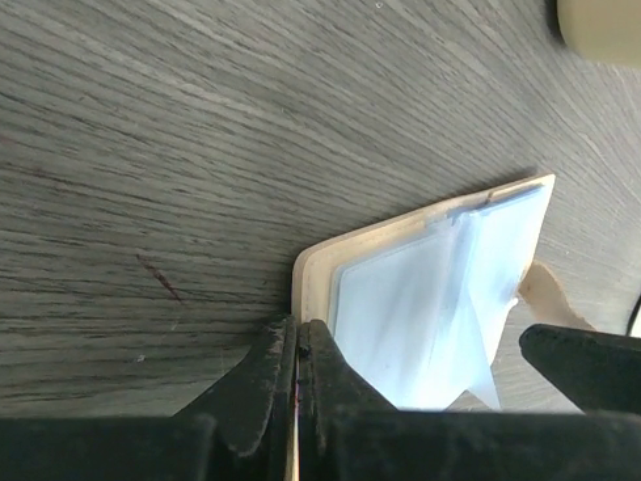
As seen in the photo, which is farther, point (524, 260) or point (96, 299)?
point (524, 260)

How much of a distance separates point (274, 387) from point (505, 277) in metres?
0.178

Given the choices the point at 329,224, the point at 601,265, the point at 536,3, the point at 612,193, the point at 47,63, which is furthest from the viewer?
the point at 601,265

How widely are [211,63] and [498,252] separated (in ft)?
0.536

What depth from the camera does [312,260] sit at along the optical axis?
144mm

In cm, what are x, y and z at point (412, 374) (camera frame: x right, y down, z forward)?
(3.4, 5.0, 21.3)

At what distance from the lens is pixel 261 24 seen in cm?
11.1

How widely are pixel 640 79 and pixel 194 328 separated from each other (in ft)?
0.993

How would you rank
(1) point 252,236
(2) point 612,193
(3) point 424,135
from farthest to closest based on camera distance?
(2) point 612,193 → (3) point 424,135 → (1) point 252,236

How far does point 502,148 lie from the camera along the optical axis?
0.215m

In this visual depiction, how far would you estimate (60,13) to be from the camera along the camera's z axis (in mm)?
82

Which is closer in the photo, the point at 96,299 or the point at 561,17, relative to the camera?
the point at 96,299

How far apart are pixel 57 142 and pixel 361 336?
11.3 cm

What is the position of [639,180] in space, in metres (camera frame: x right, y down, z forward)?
(0.226, -0.042, 0.408)

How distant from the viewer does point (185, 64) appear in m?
0.101

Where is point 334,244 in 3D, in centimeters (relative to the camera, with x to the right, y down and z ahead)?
(0.4, 0.1, 15.0)

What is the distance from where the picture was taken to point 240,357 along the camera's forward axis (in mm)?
141

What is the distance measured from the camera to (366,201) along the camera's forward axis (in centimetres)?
15.9

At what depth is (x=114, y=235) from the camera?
0.102 meters

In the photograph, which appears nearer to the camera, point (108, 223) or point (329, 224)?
point (108, 223)

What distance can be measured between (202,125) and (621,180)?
340 mm

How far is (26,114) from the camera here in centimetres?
8.3
